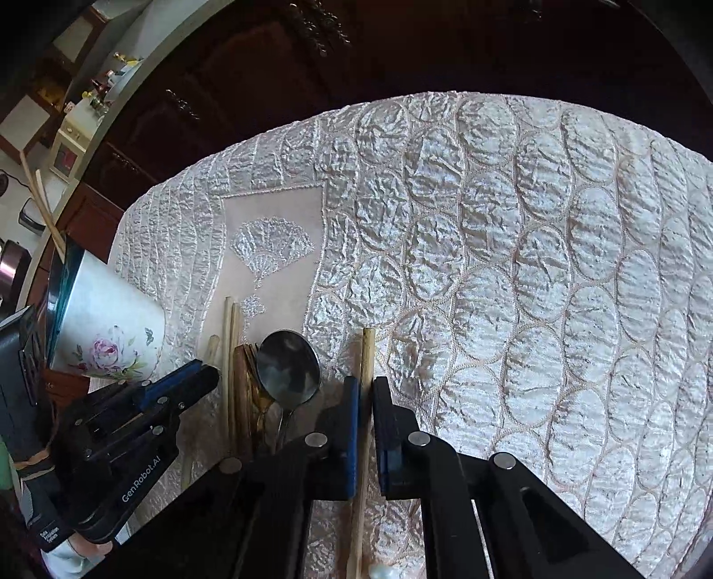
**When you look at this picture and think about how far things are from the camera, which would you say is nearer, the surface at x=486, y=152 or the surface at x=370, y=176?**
surface at x=486, y=152

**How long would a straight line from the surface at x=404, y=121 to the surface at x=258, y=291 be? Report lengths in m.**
0.138

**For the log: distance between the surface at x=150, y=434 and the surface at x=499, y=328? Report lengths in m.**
0.175

